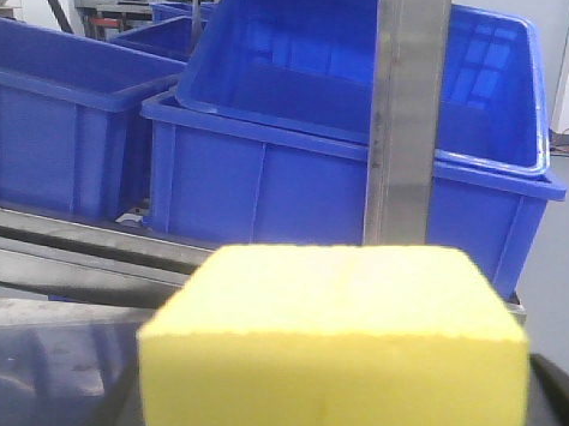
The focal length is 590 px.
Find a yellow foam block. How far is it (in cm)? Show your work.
Position in the image: (333, 391)
Edges: (143, 394), (525, 394)
Apparent span = 525 - 143 = 382 px
Physical span: about 4.9 cm
Distance = focal length * physical span / apparent span = 590 * 4.9 / 382 = 7.6 cm
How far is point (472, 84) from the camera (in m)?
0.913
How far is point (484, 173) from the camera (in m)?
0.629
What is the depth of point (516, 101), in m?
0.804
